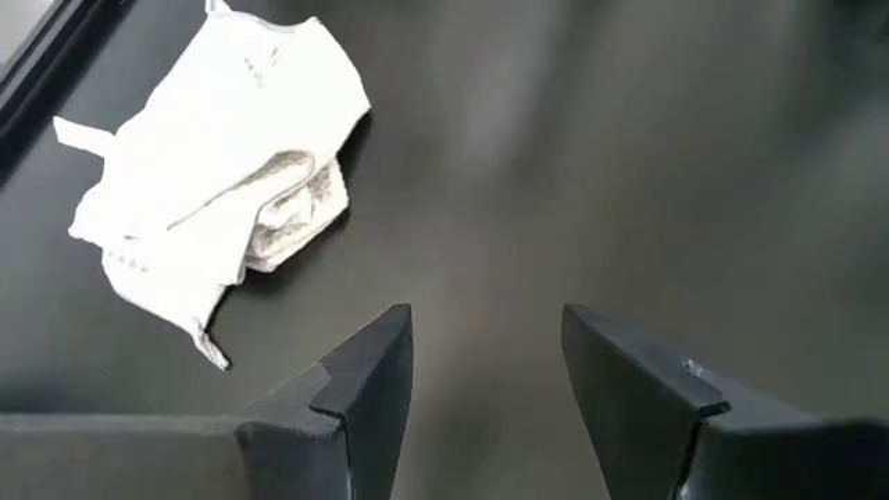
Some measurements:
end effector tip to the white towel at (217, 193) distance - 8.4 in
